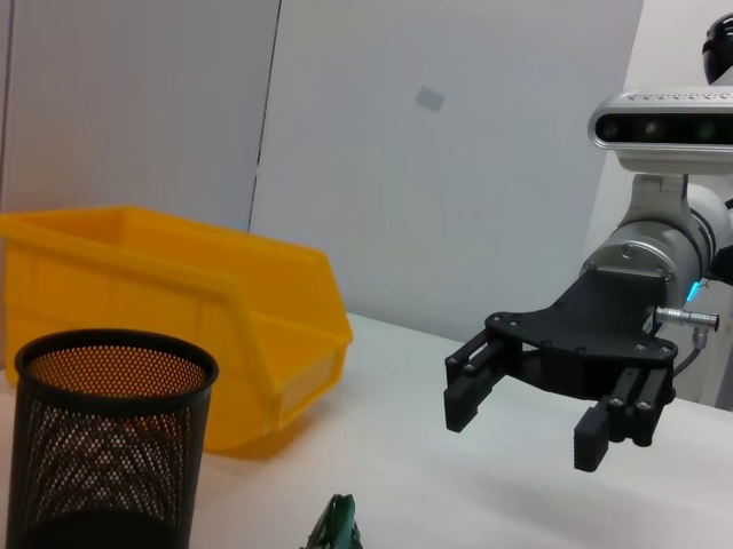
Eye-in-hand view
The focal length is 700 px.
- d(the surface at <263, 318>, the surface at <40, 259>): 6.6 inches
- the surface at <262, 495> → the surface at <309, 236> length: 19.2 inches
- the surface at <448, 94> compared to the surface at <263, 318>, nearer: the surface at <263, 318>
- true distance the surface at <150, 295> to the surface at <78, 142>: 7.4 inches
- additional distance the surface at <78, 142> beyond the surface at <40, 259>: 3.6 inches
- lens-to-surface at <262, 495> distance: 16.2 inches
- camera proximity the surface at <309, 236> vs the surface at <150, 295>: the surface at <150, 295>
